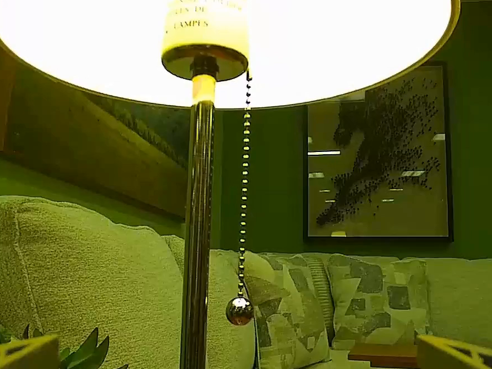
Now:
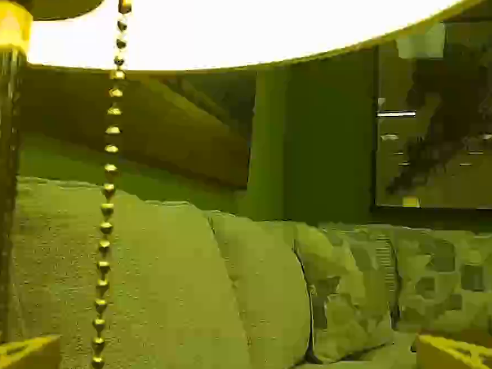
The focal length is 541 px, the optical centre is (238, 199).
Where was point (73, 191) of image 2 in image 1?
[66, 210]
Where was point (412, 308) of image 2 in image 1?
[346, 326]
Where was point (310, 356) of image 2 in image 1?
out of view
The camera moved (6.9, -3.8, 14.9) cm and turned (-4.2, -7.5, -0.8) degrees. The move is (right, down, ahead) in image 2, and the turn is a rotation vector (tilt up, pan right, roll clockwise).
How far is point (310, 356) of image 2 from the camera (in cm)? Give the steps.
In image 1: out of view, so can't triangulate
Estimated depth ≈ 167.6 cm
